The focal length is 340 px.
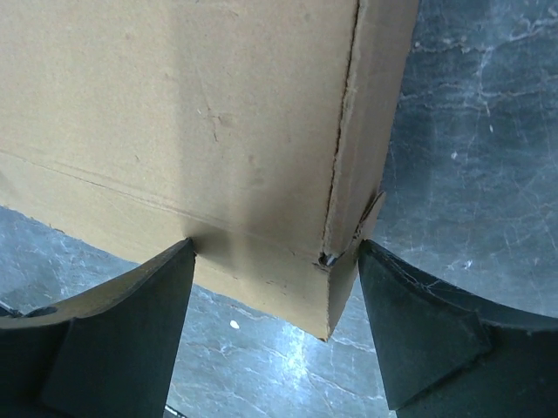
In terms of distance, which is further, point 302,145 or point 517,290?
point 517,290

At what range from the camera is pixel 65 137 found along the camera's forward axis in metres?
0.15

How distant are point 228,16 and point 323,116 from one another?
3.8cm

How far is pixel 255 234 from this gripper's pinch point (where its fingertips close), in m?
0.03

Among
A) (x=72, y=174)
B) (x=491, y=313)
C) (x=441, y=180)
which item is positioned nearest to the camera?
(x=491, y=313)

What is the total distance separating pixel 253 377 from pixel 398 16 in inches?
9.70

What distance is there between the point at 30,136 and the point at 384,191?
0.17 metres

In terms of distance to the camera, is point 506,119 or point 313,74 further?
point 506,119

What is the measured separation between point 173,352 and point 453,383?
0.09m

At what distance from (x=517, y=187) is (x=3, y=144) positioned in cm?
25.0

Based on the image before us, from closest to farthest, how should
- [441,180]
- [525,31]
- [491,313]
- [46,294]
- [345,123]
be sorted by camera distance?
[491,313], [345,123], [525,31], [441,180], [46,294]

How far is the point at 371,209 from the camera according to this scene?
0.457 ft

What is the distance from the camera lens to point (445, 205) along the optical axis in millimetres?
146

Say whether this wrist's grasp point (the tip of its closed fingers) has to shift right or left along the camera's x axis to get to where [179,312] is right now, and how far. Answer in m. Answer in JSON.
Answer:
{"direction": "left", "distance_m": 0.035}

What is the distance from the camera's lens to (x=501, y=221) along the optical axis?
138mm

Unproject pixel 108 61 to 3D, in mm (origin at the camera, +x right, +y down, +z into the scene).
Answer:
(-62, -54, 122)

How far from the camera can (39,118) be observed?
157mm

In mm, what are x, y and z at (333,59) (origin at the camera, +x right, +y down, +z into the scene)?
(14, -38, 85)

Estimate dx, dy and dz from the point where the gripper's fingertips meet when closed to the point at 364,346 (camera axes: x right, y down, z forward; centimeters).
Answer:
(5.1, 6.2, 4.6)

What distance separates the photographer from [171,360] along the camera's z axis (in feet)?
0.39

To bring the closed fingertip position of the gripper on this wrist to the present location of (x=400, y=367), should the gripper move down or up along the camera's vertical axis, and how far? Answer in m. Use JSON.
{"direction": "down", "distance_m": 0.030}

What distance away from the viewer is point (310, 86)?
0.09 metres

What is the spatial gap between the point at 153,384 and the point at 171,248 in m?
0.05

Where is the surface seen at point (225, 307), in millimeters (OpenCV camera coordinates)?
(-38, 69, 240)

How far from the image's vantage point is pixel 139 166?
139 mm

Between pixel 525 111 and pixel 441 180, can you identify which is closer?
pixel 525 111

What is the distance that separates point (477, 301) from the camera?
0.267 feet
